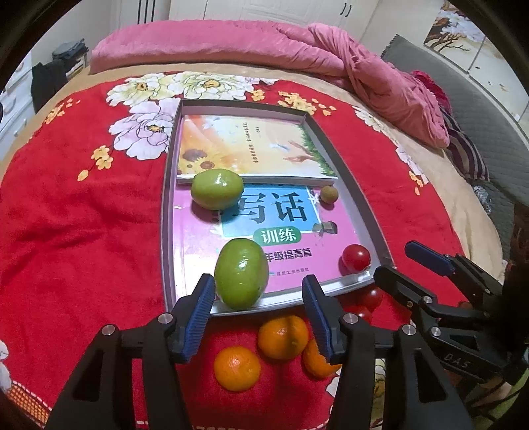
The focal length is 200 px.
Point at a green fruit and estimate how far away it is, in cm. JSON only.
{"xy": [241, 269], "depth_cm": 13.8}
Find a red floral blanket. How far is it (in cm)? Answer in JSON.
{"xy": [96, 148], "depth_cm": 19.7}
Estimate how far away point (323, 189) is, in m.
0.242
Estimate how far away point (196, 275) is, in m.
0.168
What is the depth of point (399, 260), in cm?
23.4
